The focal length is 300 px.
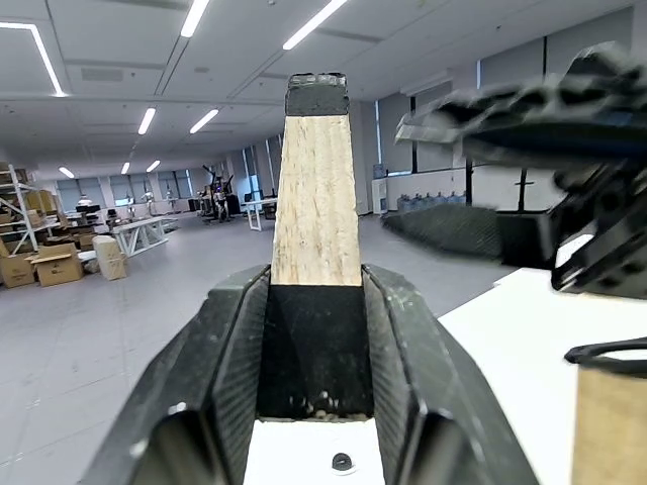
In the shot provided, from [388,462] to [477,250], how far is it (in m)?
0.10

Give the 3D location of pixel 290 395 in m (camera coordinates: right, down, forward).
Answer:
(-0.009, 0.035, 0.078)

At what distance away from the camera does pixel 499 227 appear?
135 millimetres

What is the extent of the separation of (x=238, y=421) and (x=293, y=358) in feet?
0.07

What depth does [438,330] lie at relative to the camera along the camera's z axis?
6.0cm

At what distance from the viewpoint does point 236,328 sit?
0.204ft

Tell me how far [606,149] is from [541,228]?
1.54 inches

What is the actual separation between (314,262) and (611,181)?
11.8 centimetres

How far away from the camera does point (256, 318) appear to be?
0.08m

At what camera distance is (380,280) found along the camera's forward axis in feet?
0.27

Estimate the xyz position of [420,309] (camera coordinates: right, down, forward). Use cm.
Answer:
(2.0, 1.1, 6.6)

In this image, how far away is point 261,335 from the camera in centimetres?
8.1

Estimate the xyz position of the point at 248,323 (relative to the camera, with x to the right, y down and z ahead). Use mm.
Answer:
(-17, 15, 69)

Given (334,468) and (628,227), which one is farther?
(334,468)

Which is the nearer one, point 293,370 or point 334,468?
point 293,370

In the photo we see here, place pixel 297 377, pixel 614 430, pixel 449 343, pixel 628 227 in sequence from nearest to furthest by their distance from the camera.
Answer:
pixel 449 343, pixel 297 377, pixel 628 227, pixel 614 430

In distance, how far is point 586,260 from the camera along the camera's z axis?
124 mm

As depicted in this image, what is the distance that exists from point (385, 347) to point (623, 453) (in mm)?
198

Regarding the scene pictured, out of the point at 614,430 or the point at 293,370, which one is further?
the point at 614,430

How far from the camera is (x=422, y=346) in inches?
2.24

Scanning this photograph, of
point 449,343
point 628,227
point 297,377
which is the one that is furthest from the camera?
point 628,227

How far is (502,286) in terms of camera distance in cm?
87.2

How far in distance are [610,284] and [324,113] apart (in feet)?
0.44
